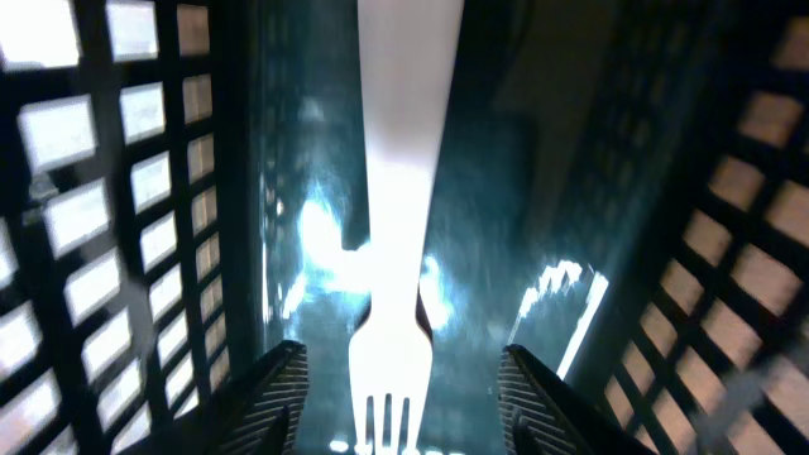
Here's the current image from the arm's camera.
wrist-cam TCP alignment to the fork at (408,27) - Right by 0.2 cm / up by 7.3 cm
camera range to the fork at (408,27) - 7.9 cm
